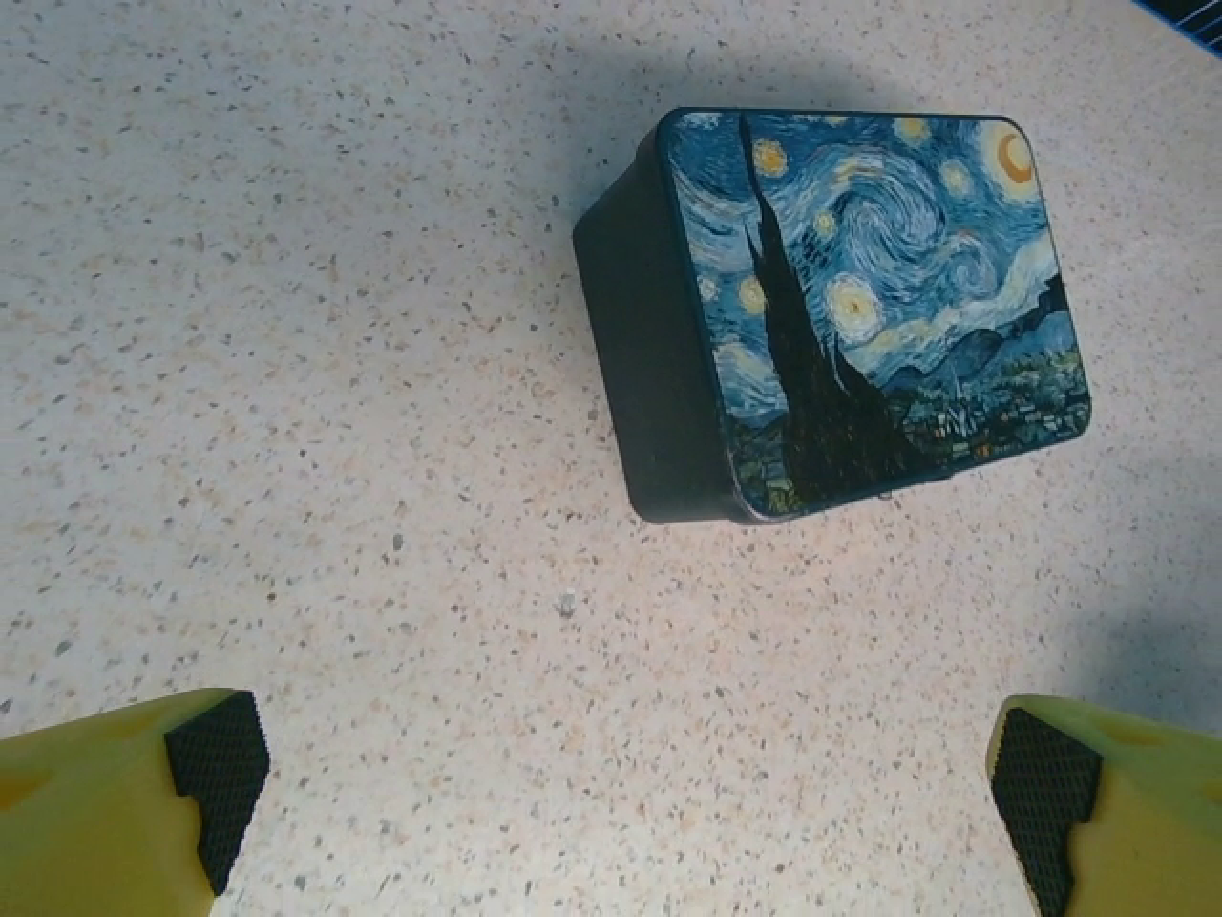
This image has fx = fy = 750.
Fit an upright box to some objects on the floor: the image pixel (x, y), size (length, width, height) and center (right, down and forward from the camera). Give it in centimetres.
starry night tin box: [791, 314], [16.9, 12.6, 7.6], [8.3, -5.2, 28.6] cm

